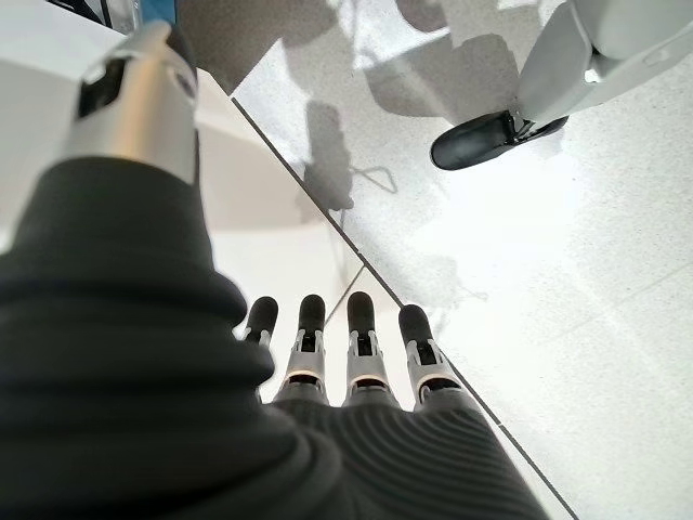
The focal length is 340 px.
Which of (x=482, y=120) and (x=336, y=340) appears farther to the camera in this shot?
(x=482, y=120)

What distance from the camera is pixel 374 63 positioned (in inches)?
22.23

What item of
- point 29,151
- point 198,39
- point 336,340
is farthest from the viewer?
point 198,39

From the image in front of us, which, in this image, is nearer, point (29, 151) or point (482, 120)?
point (29, 151)

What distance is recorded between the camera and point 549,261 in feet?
1.789

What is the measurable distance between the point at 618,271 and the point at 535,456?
0.333 meters

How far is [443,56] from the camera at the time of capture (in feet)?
1.766

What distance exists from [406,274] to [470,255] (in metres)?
0.108

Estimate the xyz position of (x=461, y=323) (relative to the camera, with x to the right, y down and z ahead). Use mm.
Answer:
(236, 141, 591)

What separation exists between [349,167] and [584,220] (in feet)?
1.200

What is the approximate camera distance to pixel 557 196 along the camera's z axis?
1.734 ft

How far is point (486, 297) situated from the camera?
575mm

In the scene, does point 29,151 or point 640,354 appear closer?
point 29,151

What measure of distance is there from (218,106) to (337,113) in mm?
203

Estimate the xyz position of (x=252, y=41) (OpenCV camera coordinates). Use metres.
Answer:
(-0.124, -0.349, 0.610)

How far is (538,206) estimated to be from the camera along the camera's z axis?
53.7 cm

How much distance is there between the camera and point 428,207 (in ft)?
1.893

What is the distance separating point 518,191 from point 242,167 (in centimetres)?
42.0

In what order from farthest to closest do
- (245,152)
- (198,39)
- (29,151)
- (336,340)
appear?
(198,39), (245,152), (336,340), (29,151)

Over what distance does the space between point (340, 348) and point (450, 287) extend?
1.054ft

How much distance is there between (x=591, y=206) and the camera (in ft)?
1.704

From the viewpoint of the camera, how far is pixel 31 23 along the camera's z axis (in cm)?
27.7

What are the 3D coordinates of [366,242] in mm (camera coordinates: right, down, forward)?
(77, 2, 609)
